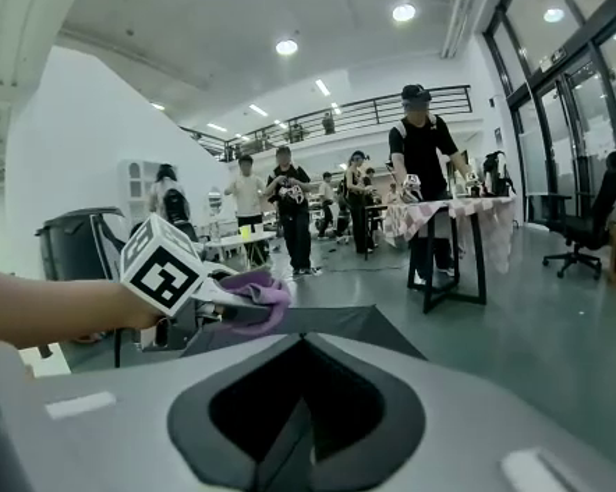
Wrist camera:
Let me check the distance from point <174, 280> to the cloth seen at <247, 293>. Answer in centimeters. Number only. 10.7
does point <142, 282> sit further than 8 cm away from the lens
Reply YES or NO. YES
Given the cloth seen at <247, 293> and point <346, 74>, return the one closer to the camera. cloth seen at <247, 293>
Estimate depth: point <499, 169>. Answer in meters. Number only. 3.174
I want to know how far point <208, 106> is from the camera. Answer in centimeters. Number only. 661.9
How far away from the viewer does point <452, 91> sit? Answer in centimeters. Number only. 393.1
